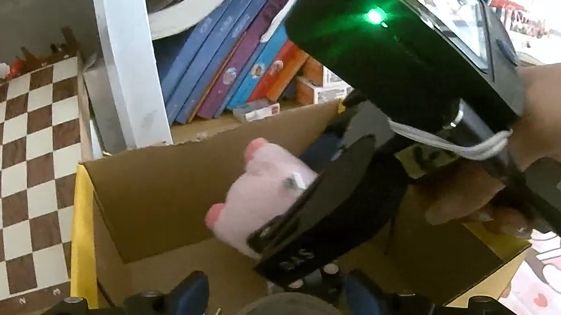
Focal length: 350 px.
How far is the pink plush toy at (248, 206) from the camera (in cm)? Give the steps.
Actual size ≈ 7.6 cm
Edges: (224, 241), (288, 151)
Apparent size = sqrt((288 - 224)^2 + (241 - 151)^2) = 110 px
Distance from the camera = focal length * actual size / apparent size = 350 * 7.6 / 110 = 24.2 cm
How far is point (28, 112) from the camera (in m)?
0.29
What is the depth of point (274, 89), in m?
0.45
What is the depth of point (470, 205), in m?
0.12
